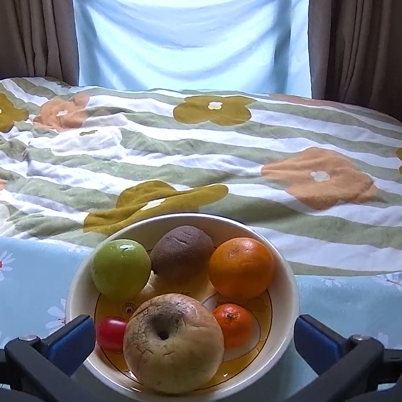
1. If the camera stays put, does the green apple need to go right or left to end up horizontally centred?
right
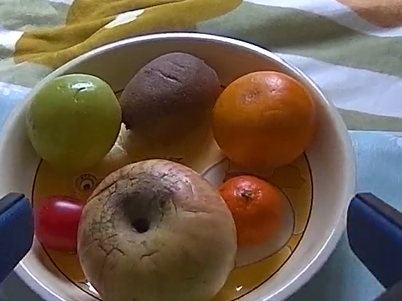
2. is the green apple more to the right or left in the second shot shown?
left
